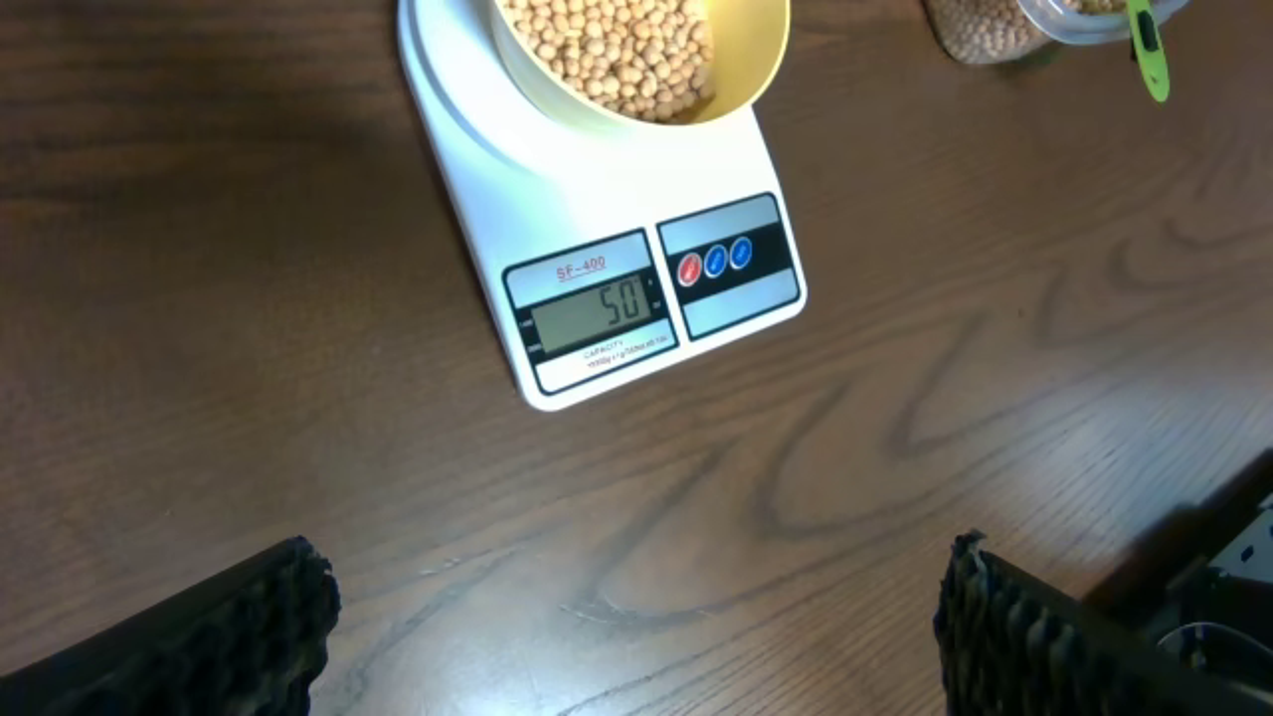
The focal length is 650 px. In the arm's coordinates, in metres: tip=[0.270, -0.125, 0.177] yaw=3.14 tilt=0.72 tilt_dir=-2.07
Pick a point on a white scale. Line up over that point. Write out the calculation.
White scale: at (629, 231)
Where the gripper would land: (464, 506)
Gap right in the image ≈ 0.062 m
Gap up in the image ≈ 0.119 m
Image right, in the arm's axes = (cos(yaw), sin(yaw)) = (cos(3.14), sin(3.14)) = (-1.000, 0.002)
Image up, in the arm's axes = (-sin(yaw), cos(yaw)) = (-0.002, -1.000)
Move = gap right × image right + gap up × image up = 0.062 × (-1.000, 0.002) + 0.119 × (-0.002, -1.000) = (-0.062, -0.119) m
Target = tip + move = (0.270, -0.125) + (-0.062, -0.119) = (0.208, -0.244) m
Distance to move = √((-0.062)² + (-0.119)²) = 0.134 m
Already lined up (within 0.02 m)? 0.134 ≥ 0.02, so no
